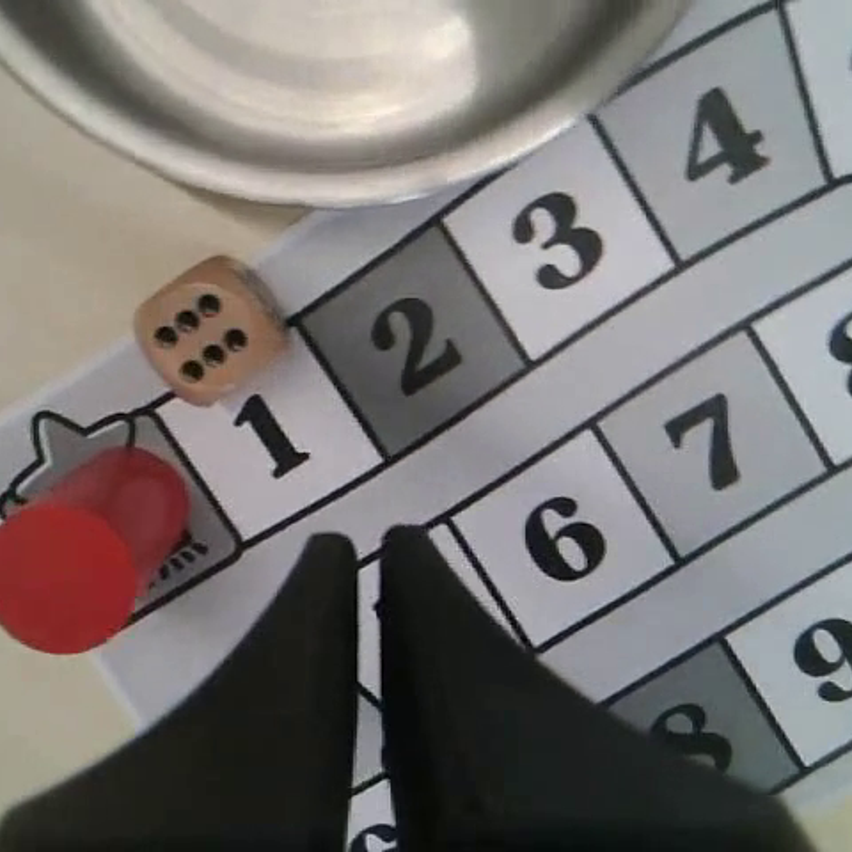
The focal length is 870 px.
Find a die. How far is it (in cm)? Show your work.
Pixel: (210, 329)
Opposite edges: (174, 279), (245, 378)
Size in pixels = sqrt((245 - 174)^2 + (378 - 279)^2) = 122 px
Physical size ≈ 2.8 cm
Distance = focal length * physical size / size in pixels = 870 * 2.8 / 122 = 20.0 cm
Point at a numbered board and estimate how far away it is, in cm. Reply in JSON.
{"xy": [607, 362], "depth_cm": 23.0}
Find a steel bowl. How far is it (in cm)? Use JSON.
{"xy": [291, 102], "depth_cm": 22.0}
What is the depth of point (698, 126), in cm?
21.9
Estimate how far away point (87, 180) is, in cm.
22.8
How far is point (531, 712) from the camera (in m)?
0.07
